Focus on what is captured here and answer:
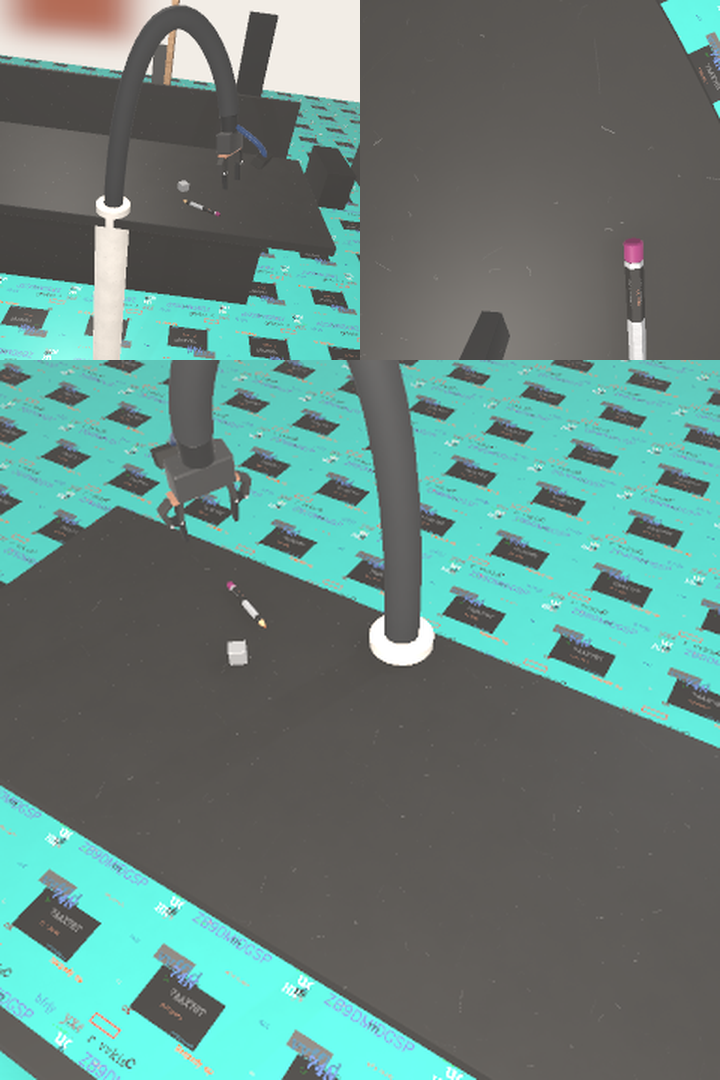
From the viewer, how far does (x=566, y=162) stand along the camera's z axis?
0.182 m

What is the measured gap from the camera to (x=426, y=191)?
7.90 inches

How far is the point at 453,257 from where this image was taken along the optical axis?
0.206 metres

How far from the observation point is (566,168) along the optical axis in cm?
18.3

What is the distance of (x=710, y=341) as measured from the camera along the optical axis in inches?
7.45

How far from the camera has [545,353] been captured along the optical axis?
211 mm

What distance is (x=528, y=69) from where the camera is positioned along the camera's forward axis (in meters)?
0.176

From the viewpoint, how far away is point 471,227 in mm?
200
